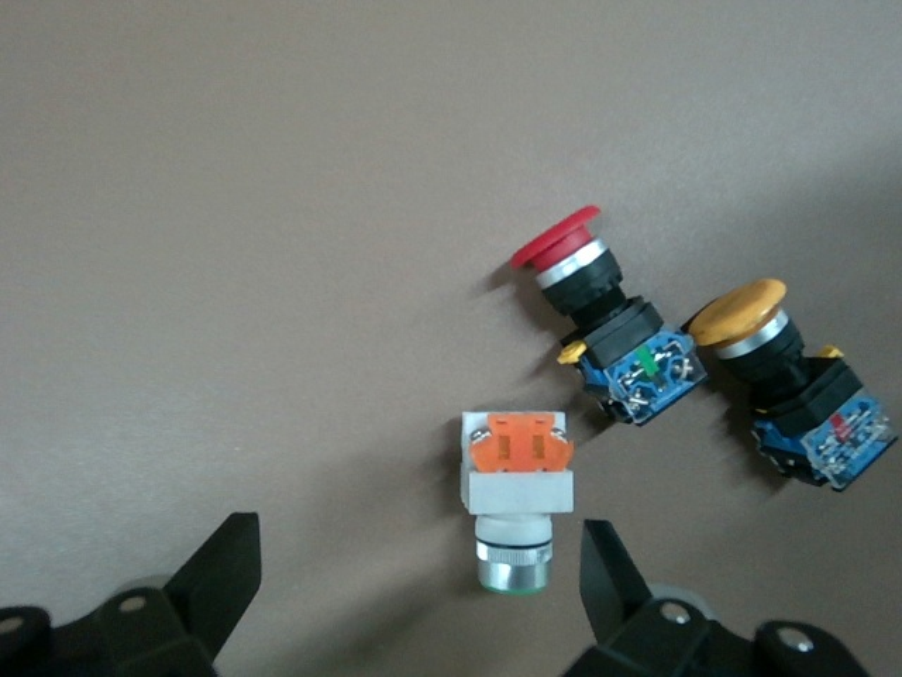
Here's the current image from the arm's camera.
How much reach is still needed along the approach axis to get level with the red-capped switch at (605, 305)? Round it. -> About 4cm
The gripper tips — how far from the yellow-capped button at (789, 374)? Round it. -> About 15cm
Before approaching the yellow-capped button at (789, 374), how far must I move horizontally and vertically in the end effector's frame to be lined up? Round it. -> Right by 13cm / up by 5cm
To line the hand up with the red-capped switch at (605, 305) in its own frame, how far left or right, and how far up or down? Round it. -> Right by 6cm / up by 7cm
